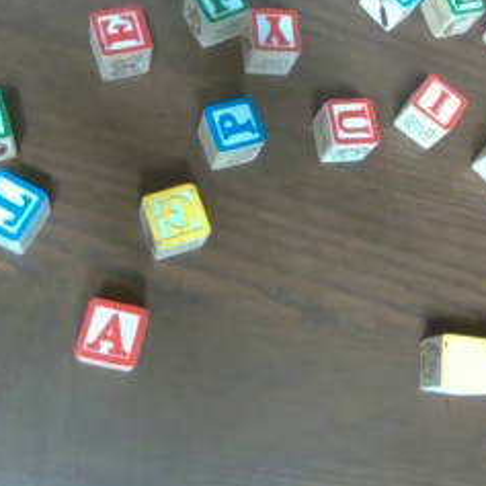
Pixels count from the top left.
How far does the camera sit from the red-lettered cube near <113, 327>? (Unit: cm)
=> 33 centimeters
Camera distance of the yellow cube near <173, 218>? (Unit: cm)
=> 36 centimeters
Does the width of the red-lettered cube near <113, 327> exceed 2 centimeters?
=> yes
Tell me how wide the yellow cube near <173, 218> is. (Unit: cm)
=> 3 centimeters
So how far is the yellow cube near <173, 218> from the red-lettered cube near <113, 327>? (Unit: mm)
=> 64 millimeters
